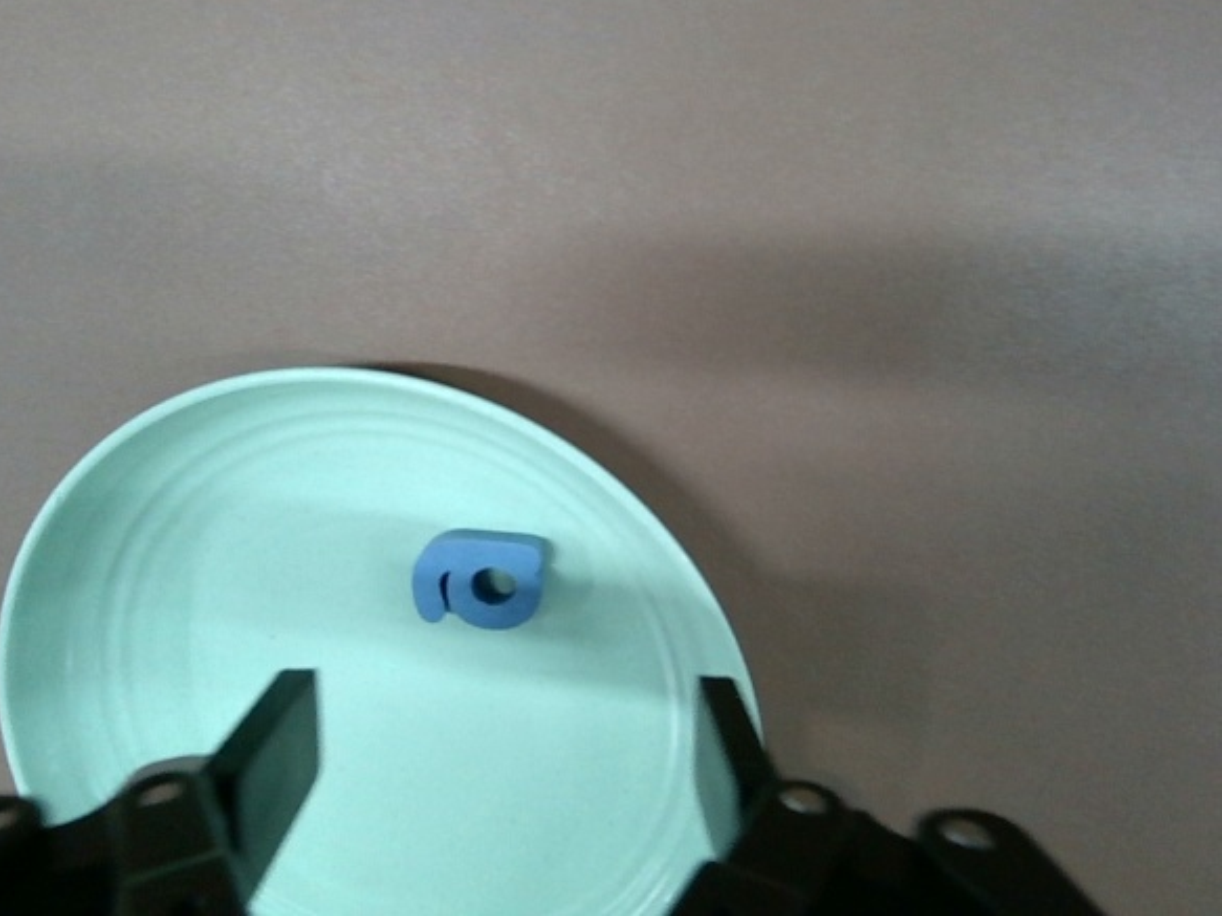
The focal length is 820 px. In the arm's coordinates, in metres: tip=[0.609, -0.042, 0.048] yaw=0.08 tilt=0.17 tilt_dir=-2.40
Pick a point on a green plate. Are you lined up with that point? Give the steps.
Green plate: pixel (231, 543)
Where the gripper would land: (541, 628)
Offset right in the picture ≈ -0.084 m
Offset up in the picture ≈ 0.021 m
Picture right, in the arm's axes = (cos(yaw), sin(yaw)) = (cos(0.08), sin(0.08)) = (0.997, 0.080)
Picture up, in the arm's axes = (-sin(yaw), cos(yaw)) = (-0.080, 0.997)
Move = offset right × picture right + offset up × picture up = -0.084 × (0.997, 0.080) + 0.021 × (-0.080, 0.997) = (-0.085, 0.014) m
Goal = tip + move = (0.609, -0.042) + (-0.085, 0.014) = (0.524, -0.028) m
Length of the move = √((-0.085)² + 0.014²) = 0.086 m
Lined up (within 0.02 m)? 0.086 ≥ 0.02, so no
